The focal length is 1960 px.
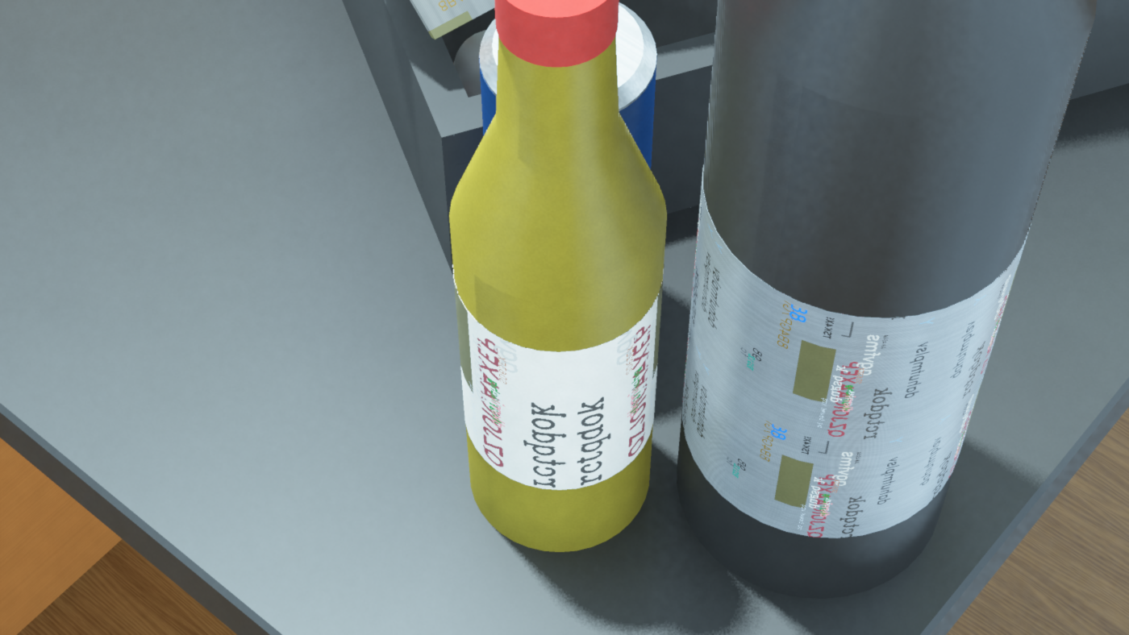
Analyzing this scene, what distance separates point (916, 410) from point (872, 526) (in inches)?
2.48

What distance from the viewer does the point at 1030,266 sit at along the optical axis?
703 millimetres

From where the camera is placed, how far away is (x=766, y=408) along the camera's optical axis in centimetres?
54.9

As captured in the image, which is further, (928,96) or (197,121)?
(197,121)

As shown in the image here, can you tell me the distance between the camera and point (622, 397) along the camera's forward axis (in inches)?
22.55

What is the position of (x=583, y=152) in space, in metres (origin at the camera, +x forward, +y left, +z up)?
(0.497, -0.005, 0.042)

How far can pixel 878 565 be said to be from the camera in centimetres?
61.6

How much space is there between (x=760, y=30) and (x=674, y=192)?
262 mm

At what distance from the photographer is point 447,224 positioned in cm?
68.0

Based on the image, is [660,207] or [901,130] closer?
[901,130]

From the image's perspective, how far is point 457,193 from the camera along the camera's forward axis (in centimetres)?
53.7

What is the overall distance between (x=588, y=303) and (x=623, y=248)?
0.018 metres

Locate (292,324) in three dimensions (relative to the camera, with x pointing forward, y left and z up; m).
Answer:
(0.689, 0.095, -0.002)

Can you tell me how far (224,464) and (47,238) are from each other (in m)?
0.121

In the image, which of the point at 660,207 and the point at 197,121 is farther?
the point at 197,121

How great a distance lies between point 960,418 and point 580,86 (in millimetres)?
165

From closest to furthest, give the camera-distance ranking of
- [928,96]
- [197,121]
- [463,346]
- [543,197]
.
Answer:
[928,96]
[543,197]
[463,346]
[197,121]

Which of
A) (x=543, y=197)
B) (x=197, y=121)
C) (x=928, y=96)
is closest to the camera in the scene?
(x=928, y=96)

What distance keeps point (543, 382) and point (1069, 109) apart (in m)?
0.292

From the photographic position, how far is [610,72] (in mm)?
484

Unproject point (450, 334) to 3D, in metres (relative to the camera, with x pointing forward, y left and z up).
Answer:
(0.686, 0.040, -0.006)

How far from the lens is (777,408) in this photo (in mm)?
545

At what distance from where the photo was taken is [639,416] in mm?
593
